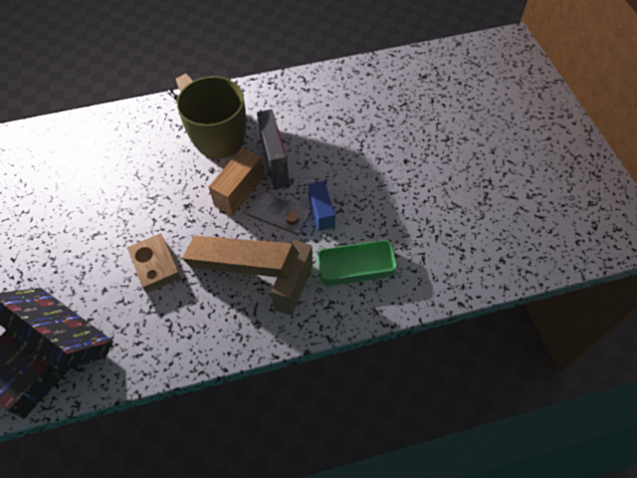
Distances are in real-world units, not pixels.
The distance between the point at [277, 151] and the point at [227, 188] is 10.6cm.
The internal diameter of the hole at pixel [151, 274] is 1.7cm.
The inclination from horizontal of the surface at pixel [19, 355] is 0°.
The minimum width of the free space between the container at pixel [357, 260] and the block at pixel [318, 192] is 4.8cm.
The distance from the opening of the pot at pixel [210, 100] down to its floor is 10.1cm.
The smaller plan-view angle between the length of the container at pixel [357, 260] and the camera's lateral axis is 9°.
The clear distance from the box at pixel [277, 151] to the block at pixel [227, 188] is 1.1cm.
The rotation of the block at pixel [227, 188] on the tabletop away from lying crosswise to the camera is 59°.
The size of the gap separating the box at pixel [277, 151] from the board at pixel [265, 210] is 1.7cm.
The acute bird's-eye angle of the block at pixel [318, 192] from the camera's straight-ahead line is 13°.
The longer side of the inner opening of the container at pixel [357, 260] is 12.1cm.
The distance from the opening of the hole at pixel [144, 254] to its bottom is 1.3cm.
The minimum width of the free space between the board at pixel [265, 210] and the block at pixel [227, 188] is 1.5cm.
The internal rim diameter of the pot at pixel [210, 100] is 11.4cm.
